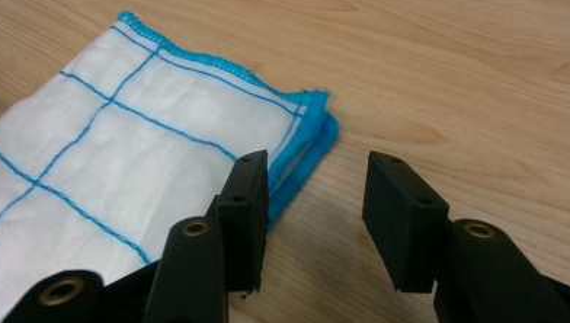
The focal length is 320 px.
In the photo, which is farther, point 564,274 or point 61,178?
point 61,178

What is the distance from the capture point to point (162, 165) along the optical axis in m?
0.126

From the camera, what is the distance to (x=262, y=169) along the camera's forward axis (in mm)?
87

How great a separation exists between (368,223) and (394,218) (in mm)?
37

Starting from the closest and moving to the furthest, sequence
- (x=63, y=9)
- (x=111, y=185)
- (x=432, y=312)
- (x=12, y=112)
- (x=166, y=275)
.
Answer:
(x=166, y=275), (x=432, y=312), (x=111, y=185), (x=12, y=112), (x=63, y=9)

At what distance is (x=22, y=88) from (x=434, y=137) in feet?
0.687

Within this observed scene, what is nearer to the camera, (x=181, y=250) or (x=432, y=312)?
(x=181, y=250)

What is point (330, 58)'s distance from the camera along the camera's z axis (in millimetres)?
159

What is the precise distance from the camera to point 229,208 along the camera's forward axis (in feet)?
0.232

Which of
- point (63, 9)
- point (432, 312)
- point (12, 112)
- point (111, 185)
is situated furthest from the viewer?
point (63, 9)

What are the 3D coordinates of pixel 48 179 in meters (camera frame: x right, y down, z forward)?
(-0.097, 0.007, 0.129)

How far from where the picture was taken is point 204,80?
0.150 meters

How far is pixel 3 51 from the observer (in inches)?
7.34

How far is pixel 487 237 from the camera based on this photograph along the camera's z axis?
65 millimetres

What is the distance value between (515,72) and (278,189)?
0.122 m

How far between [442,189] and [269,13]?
13.2 cm

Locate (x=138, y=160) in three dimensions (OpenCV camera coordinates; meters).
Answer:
(-0.060, 0.000, 0.129)

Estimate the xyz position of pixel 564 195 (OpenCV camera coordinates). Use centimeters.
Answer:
(10.3, 1.3, 11.5)

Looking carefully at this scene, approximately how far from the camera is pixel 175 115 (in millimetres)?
140

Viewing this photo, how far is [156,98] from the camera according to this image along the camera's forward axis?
5.76 inches

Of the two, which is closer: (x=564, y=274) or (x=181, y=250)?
(x=181, y=250)

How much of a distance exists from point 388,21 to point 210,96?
0.340ft
